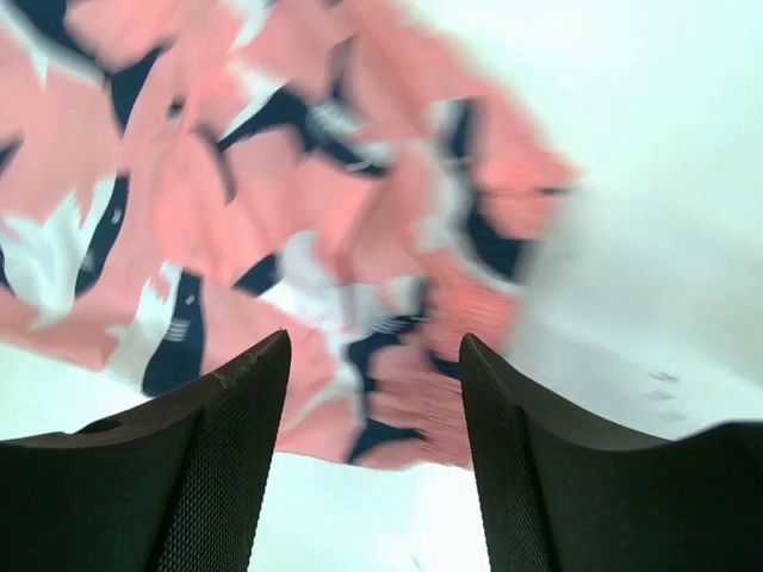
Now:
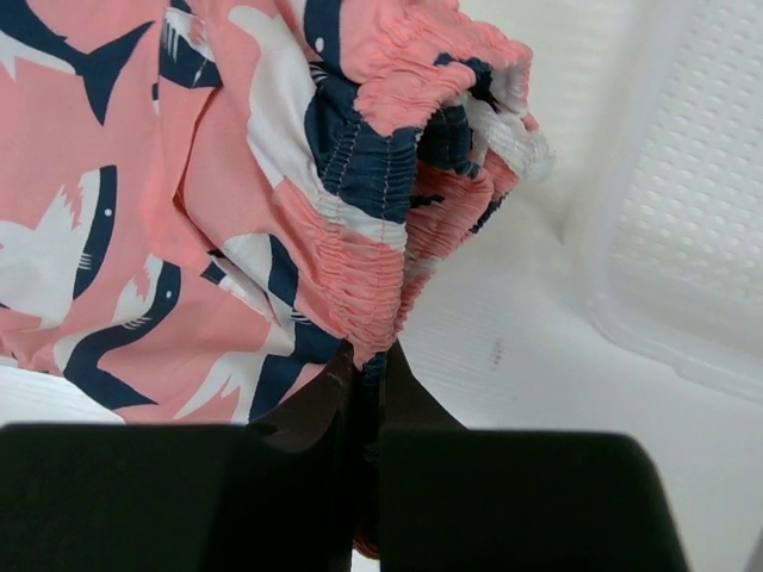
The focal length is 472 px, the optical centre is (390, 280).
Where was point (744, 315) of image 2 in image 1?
out of view
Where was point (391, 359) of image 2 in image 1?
on the gripper
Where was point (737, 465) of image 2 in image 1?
out of view
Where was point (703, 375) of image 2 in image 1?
out of view
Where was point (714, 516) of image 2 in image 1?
out of view
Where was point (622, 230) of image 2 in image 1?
out of view
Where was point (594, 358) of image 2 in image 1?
out of view
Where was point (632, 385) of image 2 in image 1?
out of view
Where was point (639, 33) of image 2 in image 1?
out of view
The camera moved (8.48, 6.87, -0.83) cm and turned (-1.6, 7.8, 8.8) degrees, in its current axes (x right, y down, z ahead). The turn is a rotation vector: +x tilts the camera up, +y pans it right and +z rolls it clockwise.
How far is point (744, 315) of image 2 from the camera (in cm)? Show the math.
Match in image 1: out of view, so can't triangulate
Depth ≈ 30.0 cm
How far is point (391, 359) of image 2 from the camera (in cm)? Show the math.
Match in image 1: it moves with the camera, so can't triangulate
Depth ≈ 11.9 cm
